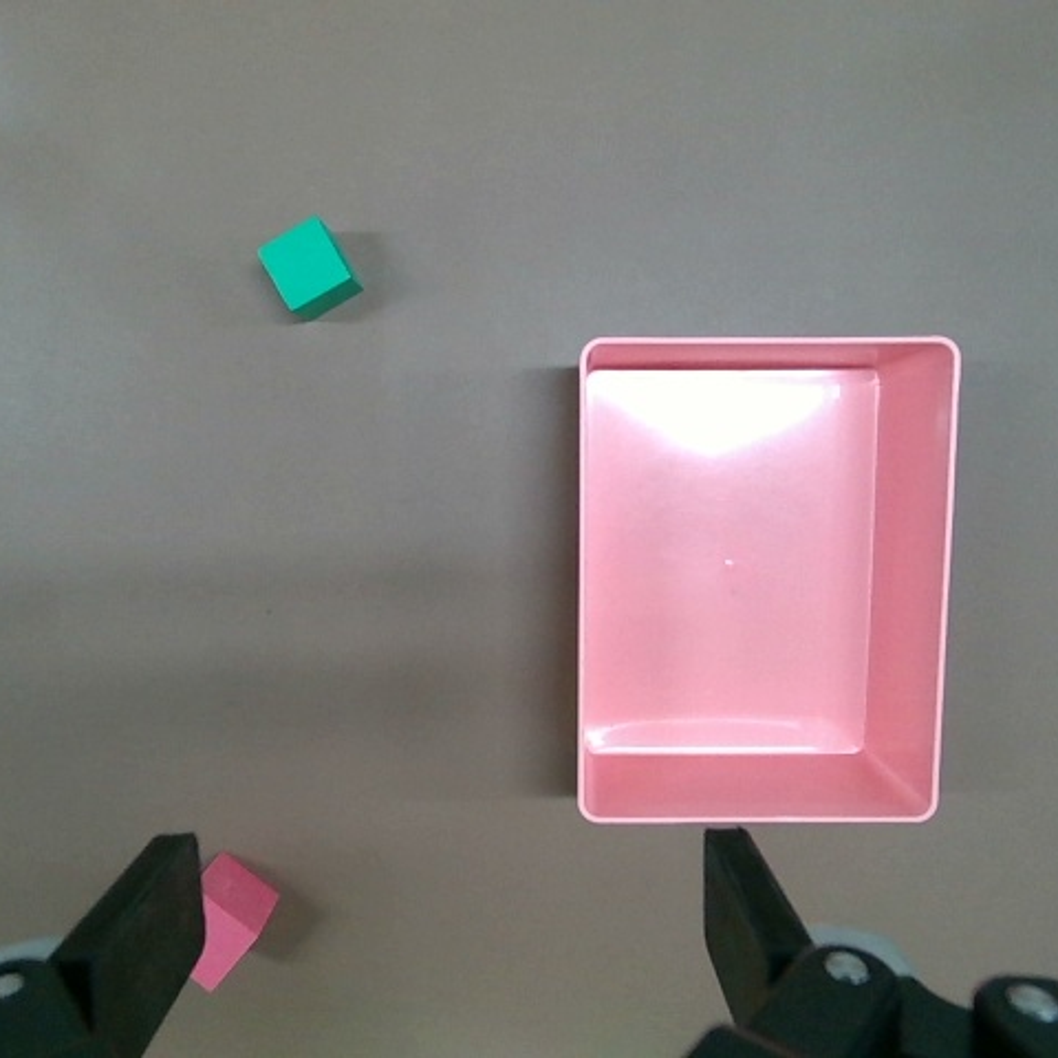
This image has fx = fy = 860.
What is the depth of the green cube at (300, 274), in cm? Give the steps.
Real size ≈ 4.9 cm
Opposite edges: (279, 287), (339, 252)
Size in pixels = √((339 − 279)² + (287 − 252)²) = 69 px
Depth = focal length × real size / size in pixels = 860 × 4.9 / 69 = 61.1 cm
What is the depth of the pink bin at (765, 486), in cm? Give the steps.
Real size ≈ 25.3 cm
Opposite edges: (580, 578), (945, 580)
Size in pixels = √((945 − 580)² + (580 − 578)²) = 365 px
Depth = focal length × real size / size in pixels = 860 × 25.3 / 365 = 59.6 cm
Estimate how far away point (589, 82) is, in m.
0.62
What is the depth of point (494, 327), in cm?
63.8
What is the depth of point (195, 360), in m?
0.65
